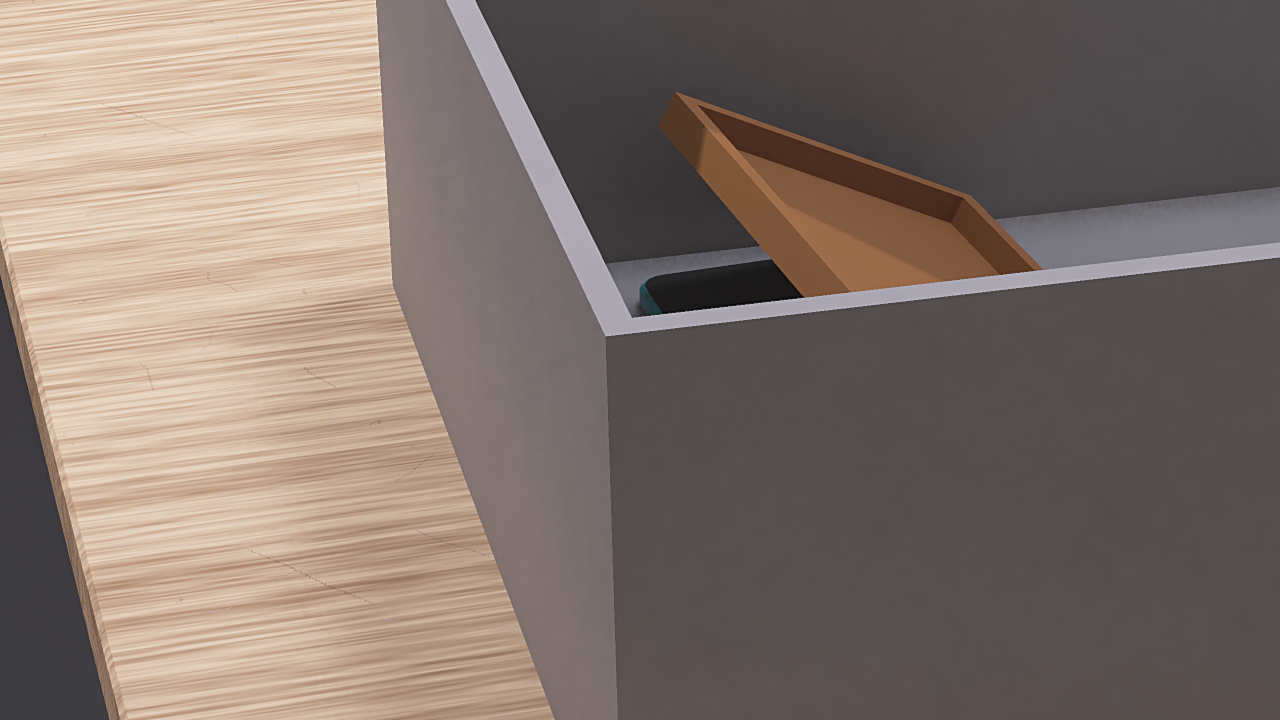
The camera is separated from the spot at pixel [1213, 41] by one hundred forty-one centimetres.
From the spot at pixel [1262, 709] to the spot at pixel [796, 303] it is nineteen centimetres.
As for the spot at pixel [441, 108] and the spot at pixel [787, 708], the farther away is the spot at pixel [441, 108].
